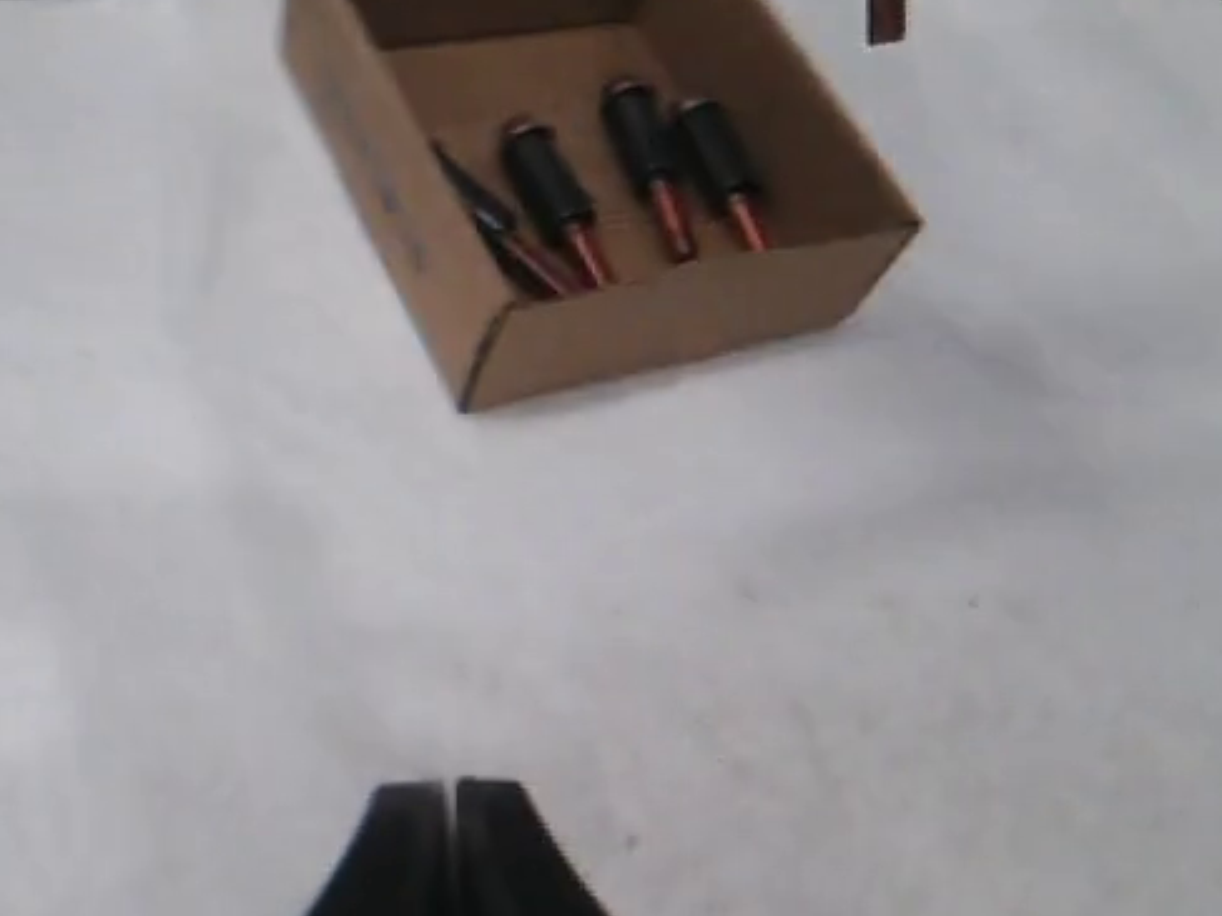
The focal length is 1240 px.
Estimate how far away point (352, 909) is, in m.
0.09
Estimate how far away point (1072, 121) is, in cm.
52.5
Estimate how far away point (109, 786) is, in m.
0.29
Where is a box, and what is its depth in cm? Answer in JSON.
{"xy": [427, 41], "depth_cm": 44.8}
